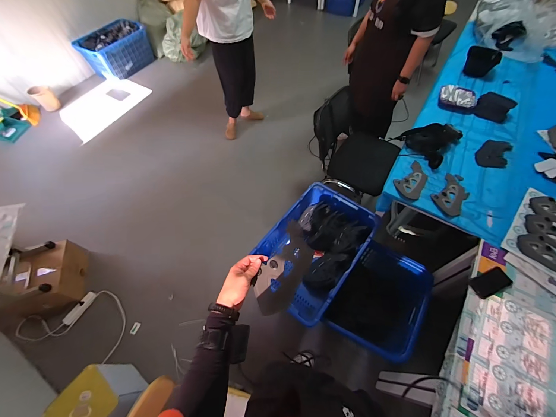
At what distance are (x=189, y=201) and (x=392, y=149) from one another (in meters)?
1.749

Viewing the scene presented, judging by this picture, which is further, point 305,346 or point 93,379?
point 305,346

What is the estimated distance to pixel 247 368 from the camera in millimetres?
1374

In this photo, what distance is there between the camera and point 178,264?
197.1 cm

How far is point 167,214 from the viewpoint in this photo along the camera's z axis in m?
2.139

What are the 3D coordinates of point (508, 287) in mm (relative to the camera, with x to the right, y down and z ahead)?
(895, 307, 954)

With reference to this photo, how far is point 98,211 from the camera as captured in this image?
1.908 m

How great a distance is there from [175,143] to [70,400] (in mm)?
1905

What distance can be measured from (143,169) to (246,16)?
145.9cm

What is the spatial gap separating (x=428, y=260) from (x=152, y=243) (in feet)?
6.786

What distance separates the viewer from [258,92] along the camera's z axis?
8.232ft

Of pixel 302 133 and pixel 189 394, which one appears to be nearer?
pixel 189 394

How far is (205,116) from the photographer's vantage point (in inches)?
101.58

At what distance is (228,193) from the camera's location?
233.2cm

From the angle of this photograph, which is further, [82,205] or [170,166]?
[170,166]

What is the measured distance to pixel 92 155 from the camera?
6.507ft

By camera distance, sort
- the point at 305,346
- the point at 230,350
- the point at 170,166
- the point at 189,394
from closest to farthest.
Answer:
the point at 189,394 → the point at 230,350 → the point at 305,346 → the point at 170,166

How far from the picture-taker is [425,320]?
54.86 inches

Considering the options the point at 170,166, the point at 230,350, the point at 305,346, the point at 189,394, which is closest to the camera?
the point at 189,394

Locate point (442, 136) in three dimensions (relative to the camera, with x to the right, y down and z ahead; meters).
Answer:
(0.889, -0.391, 1.330)

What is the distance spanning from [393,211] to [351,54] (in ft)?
4.089

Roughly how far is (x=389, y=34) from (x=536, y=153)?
1031 mm

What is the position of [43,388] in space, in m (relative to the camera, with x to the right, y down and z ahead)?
(-1.382, 1.062, 1.451)
